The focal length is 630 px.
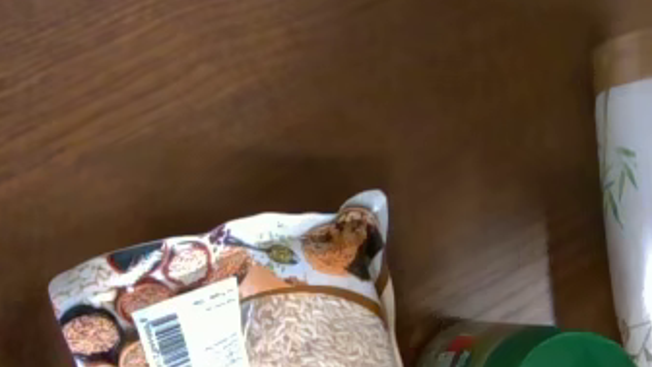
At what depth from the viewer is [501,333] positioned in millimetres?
264

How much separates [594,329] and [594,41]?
0.534ft

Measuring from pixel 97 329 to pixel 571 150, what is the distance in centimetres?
26.6

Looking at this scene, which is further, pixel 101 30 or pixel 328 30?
pixel 328 30

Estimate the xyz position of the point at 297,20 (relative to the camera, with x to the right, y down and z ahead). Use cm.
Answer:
(-1.4, -8.0, 32.2)

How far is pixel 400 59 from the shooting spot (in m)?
0.34

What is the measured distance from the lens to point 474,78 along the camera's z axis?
1.133 ft

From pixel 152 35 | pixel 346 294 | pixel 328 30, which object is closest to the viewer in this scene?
pixel 346 294

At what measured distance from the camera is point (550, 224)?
344 mm

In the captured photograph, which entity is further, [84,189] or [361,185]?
[361,185]

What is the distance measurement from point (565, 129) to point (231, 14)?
0.19 m

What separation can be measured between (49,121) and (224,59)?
0.09 metres

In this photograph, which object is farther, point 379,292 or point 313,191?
point 313,191

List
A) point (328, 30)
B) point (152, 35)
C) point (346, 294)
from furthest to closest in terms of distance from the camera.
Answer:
point (328, 30)
point (152, 35)
point (346, 294)

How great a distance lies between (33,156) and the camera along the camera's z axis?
27.3 cm

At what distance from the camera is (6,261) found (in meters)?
0.26

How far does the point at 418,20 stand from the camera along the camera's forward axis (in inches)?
13.45

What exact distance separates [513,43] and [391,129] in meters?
0.09

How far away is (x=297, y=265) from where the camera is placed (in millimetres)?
271

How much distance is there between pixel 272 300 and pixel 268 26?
0.14 metres

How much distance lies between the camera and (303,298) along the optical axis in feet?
0.89

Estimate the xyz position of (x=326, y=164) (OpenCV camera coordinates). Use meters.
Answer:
(0.000, -0.009, 0.312)

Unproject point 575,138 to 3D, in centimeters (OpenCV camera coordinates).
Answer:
(13.8, -2.4, 35.8)
